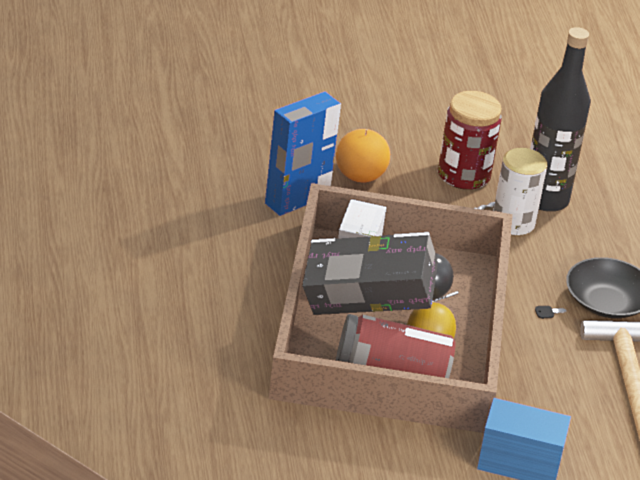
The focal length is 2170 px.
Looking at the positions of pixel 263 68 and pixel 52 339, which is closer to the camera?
pixel 52 339

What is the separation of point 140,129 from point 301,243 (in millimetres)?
439

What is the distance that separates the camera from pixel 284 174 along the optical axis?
320.7 centimetres

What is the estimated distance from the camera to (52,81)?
3478mm

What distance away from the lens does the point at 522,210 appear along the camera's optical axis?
10.634ft

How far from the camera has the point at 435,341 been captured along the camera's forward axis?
2.927 m

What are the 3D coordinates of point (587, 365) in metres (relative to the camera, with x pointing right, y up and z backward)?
(0.377, -0.177, -3.054)

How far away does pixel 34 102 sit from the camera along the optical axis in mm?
3427

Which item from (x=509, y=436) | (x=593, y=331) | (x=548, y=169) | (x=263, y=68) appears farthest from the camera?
(x=263, y=68)

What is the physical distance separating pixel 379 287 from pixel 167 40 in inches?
32.84

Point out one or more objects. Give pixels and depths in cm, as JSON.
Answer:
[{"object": "block", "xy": [523, 441], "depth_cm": 281.6}]

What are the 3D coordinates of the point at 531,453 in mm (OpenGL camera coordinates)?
(275, -278, -2825)

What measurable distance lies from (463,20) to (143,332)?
101.7cm

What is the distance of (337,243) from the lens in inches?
118.63

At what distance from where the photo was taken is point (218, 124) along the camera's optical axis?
3429 mm

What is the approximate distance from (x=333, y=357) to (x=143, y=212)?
1.353ft

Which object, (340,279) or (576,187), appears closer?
(340,279)

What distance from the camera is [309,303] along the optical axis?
2.998 m
